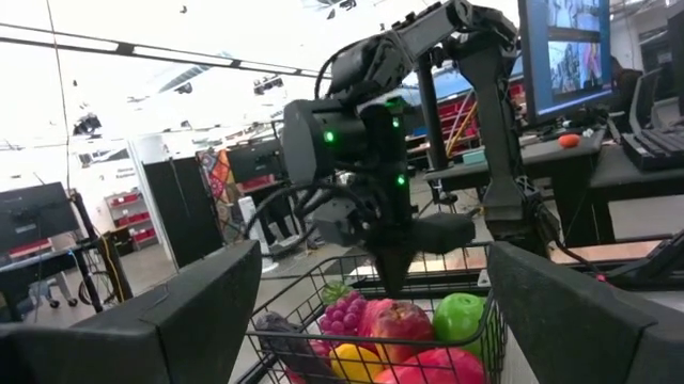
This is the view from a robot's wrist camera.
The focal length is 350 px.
Measured from the camera, the surface at column 237, row 49 is 384.3 cm away.
The distance from the camera to the surface at column 480, row 110 comes out to 51.3 cm.
The distance of the surface at column 576, row 284 from the surface at column 276, row 348 is about 38.1 cm.
